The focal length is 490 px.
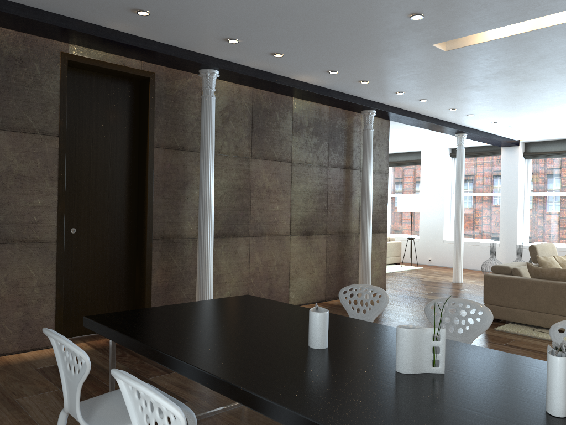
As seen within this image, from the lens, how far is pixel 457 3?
12.6 ft

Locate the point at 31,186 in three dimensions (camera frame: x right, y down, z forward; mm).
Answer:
(-2306, -241, 4500)

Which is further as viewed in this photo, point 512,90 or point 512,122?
point 512,122

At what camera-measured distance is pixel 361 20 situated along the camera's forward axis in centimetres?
421

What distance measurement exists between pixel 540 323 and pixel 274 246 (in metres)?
3.35

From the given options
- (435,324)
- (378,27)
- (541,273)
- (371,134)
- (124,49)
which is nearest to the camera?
(435,324)

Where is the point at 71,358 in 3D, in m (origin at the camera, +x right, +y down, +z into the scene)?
(-0.91, 0.63, 2.11)

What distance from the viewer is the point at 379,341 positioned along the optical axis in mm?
2372

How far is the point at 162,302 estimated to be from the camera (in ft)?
17.9

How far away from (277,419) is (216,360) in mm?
512

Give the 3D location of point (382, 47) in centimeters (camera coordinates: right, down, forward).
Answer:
(99, -165, 491)

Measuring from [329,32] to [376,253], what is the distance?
444 cm

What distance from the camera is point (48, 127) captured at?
15.1 feet

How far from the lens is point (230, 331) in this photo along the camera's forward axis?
2.49m

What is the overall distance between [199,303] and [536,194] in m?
10.1

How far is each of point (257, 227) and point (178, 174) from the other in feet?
4.39

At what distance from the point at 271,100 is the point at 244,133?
2.14 ft

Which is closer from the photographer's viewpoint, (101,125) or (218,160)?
(101,125)

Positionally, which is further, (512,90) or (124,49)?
(512,90)

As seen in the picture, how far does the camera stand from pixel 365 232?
7483mm

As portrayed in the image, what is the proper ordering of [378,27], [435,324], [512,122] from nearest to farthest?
1. [435,324]
2. [378,27]
3. [512,122]

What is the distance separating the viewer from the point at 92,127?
5108mm

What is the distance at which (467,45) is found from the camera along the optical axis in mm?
4810
